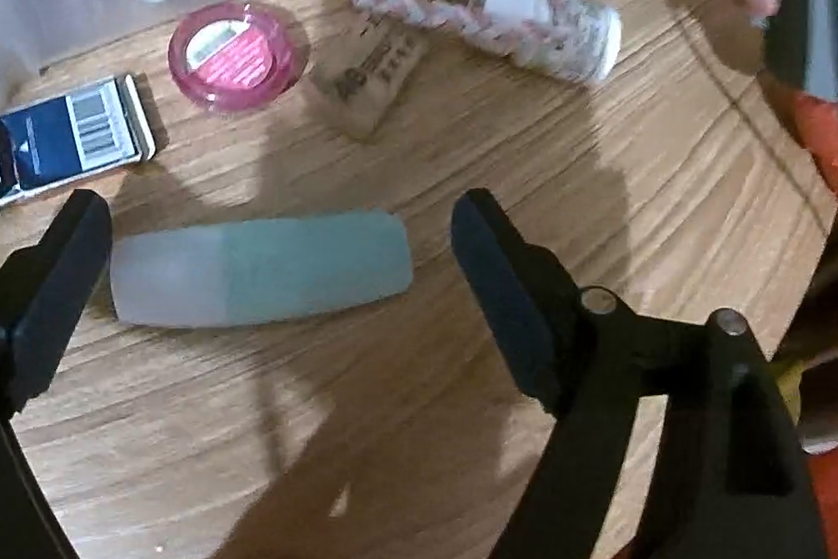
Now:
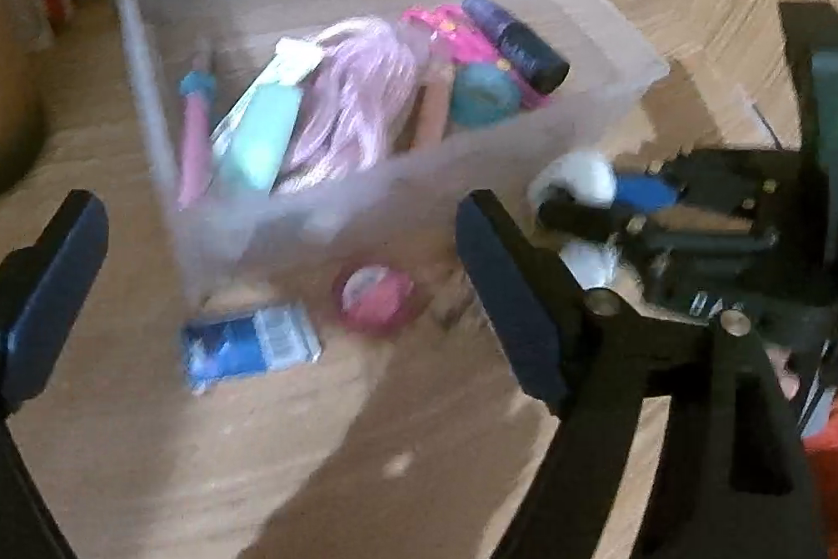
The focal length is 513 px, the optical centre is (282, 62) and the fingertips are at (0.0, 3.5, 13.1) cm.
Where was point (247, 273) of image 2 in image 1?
[62, 48]
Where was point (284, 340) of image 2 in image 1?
[104, 129]
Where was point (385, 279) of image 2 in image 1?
[247, 32]
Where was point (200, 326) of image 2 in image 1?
out of view
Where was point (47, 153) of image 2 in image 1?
out of view
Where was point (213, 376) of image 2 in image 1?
[12, 190]
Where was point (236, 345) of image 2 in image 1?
[40, 143]
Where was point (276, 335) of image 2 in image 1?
[93, 123]
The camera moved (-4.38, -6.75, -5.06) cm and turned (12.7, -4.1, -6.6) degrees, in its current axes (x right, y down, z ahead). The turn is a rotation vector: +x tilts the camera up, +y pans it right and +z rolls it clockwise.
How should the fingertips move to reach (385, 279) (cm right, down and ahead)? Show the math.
In image 1: (247, 32)
Lens distortion: too large to triangulate
Depth by eye: about 20.0 cm
Right of the camera: about 4.4 cm
Down from the camera: about 9.2 cm
Offset = (right, down, depth) - fingertips = (4.4, 9.2, 20.0) - (0.0, 3.5, 13.1) = (4.4, 5.7, 6.9) cm
Between the fingers? no
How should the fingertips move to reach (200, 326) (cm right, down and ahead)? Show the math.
In image 1: out of view, so can't triangulate
Depth by eye: about 18.1 cm
Right of the camera: about -3.2 cm
Down from the camera: about 10.4 cm
Offset = (right, down, depth) - fingertips = (-3.2, 10.4, 18.1) - (0.0, 3.5, 13.1) = (-3.2, 6.9, 5.0) cm
Between the fingers? no
